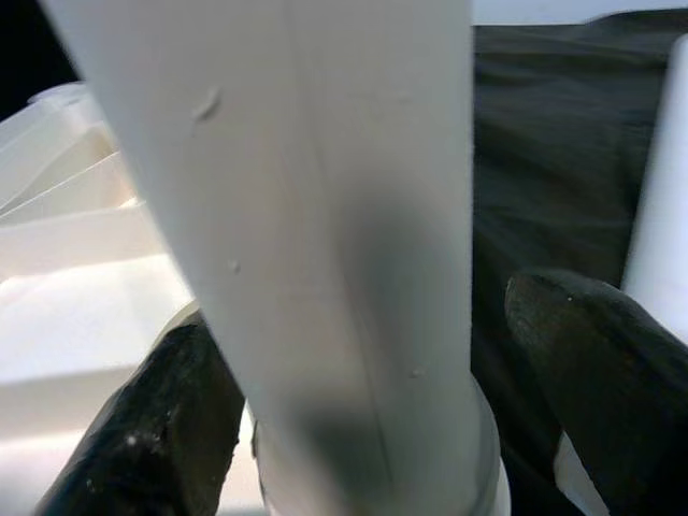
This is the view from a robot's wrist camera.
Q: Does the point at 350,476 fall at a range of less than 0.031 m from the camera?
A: No
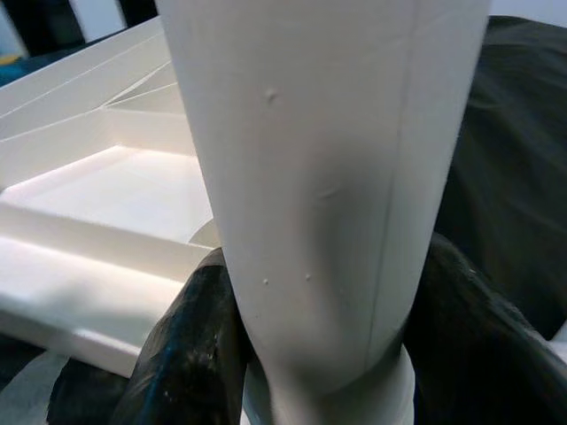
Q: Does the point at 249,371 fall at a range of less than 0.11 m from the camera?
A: Yes
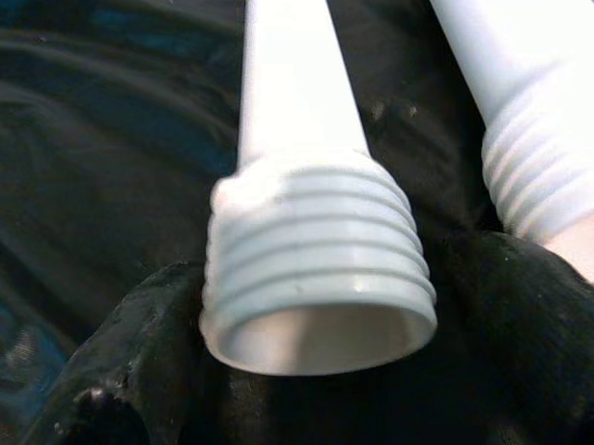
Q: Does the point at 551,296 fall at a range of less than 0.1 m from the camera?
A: Yes
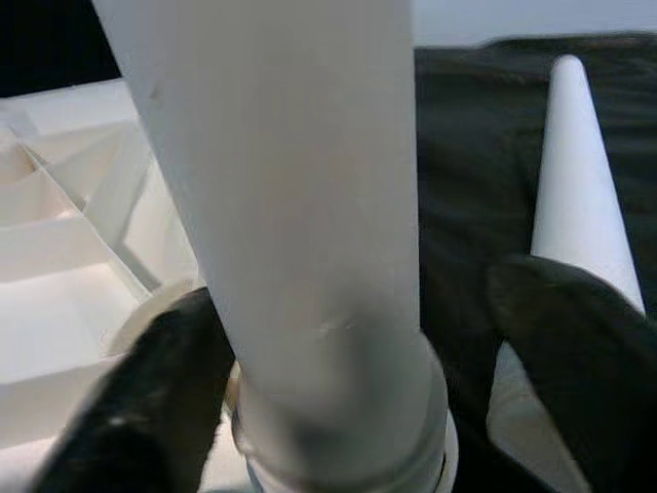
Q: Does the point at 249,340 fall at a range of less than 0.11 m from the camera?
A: Yes
